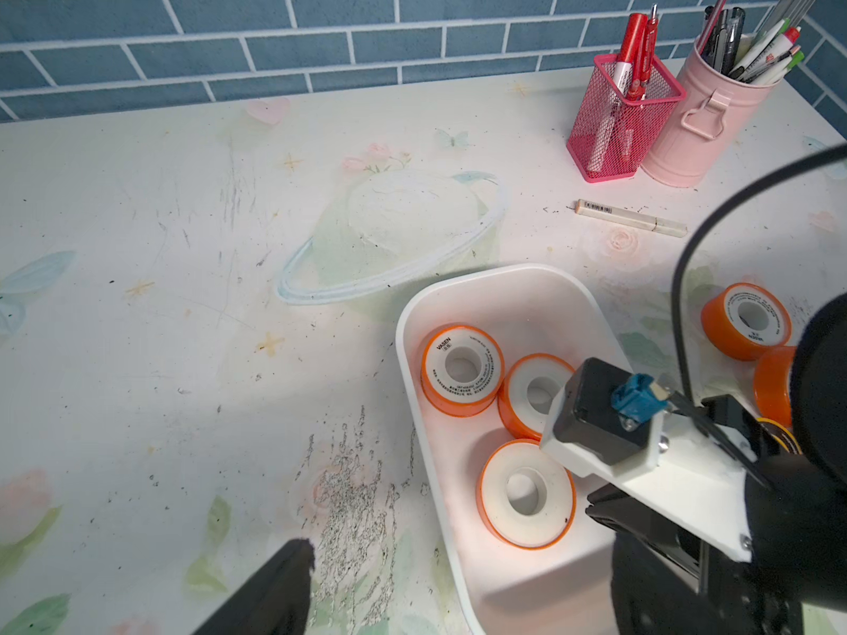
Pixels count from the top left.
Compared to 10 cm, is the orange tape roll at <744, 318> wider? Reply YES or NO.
NO

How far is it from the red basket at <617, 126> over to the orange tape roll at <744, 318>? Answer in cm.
23.0 cm

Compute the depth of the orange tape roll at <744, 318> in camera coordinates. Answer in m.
0.352 m

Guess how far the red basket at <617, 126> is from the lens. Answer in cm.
39.1 cm

